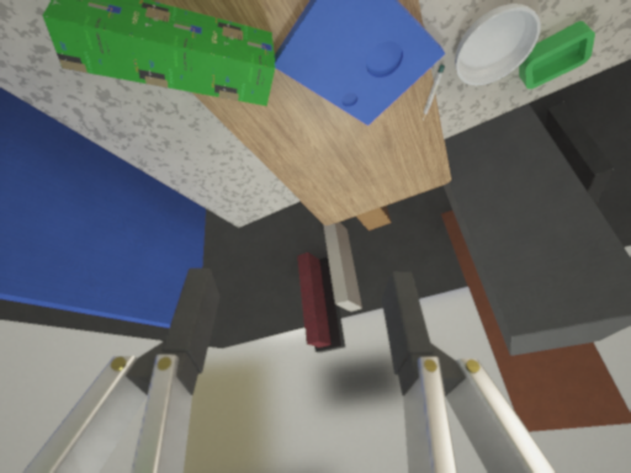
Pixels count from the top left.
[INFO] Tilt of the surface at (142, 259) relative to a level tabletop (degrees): 90
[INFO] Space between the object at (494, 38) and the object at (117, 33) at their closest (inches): 9
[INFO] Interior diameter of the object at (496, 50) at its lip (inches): 4
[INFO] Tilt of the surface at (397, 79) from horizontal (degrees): 1
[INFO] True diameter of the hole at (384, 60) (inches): 2
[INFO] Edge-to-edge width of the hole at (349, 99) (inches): 1
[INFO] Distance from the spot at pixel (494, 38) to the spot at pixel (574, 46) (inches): 5
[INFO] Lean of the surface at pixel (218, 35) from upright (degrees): 0
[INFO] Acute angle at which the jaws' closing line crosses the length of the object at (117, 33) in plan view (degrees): 15
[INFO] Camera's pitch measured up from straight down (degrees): 61
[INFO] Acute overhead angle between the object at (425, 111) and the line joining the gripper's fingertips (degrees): 87
